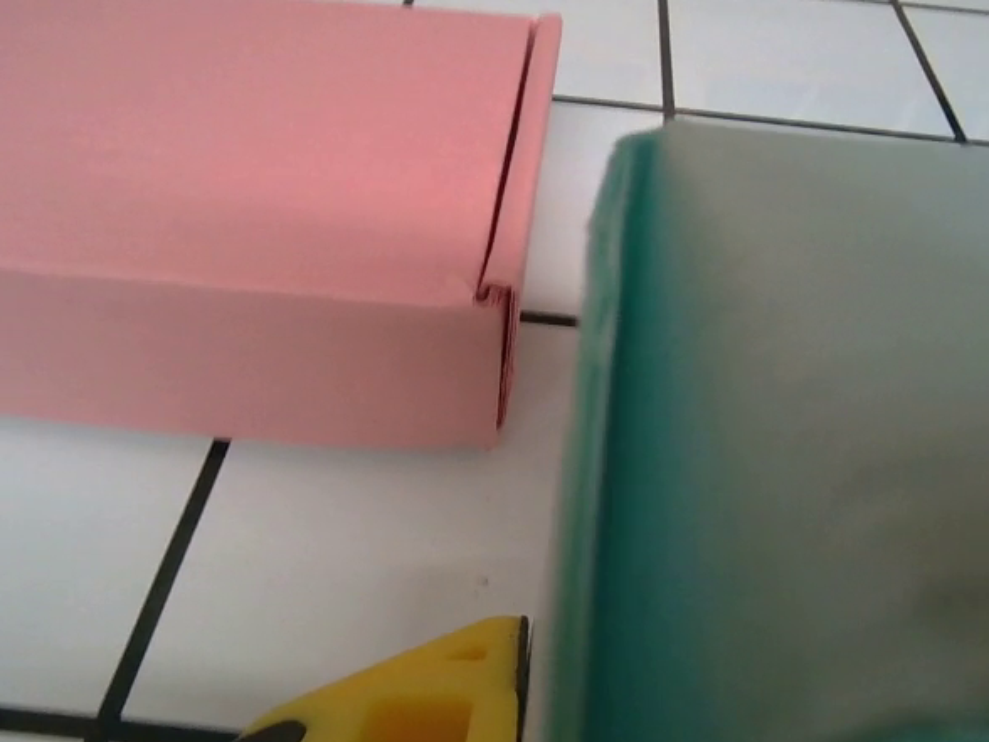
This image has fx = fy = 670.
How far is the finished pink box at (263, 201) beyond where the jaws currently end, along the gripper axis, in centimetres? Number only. 5.4
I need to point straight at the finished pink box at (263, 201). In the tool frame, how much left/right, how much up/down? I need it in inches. left: 2.0 and up: 2.1
